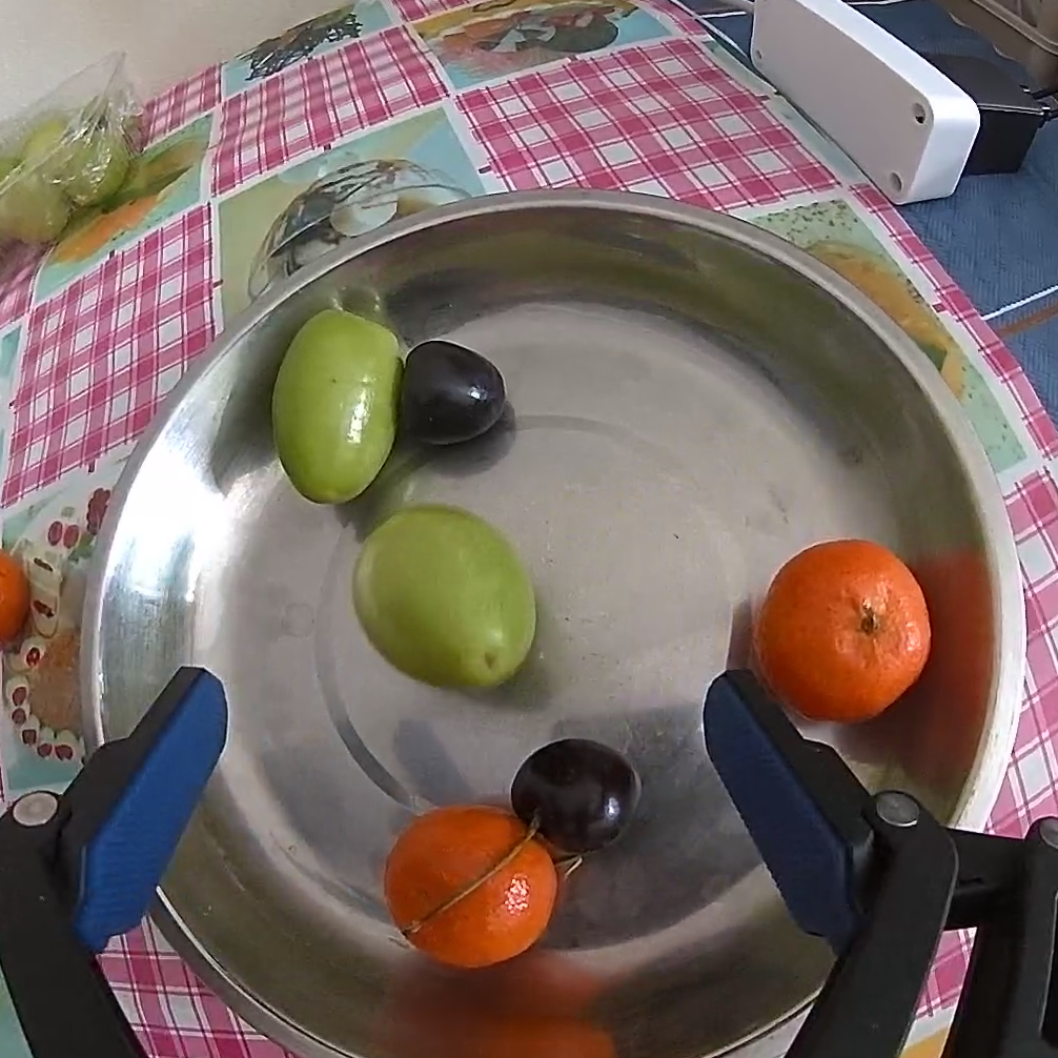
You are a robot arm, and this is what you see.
**If the dark plum and the orange at x=843, y=630 were packed into a tray keeping their left-to-right order from the photo, which end would the orange at x=843, y=630 go in, left or right? Answer in JSON.**
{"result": "right"}

**When a scanner sweeps this picture from top to bottom, does it reach the orange at x=843, y=630 earlier than the dark plum? Answer in JSON.**
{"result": "no"}

**Someone ordered these by distance from the lens, farthest first: the orange at x=843, y=630, then the dark plum. Is that wrong or correct? Answer in JSON.**
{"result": "wrong"}

**If you're looking at the orange at x=843, y=630 in the image and want to look at the dark plum next, which way do you shift your gaze, right or left? Answer in JSON.**
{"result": "left"}

**To tow the white box at x=865, y=83 closer to the centre of the photo, which side of it should the rope be tied to, right or left? Answer in JSON.**
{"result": "left"}

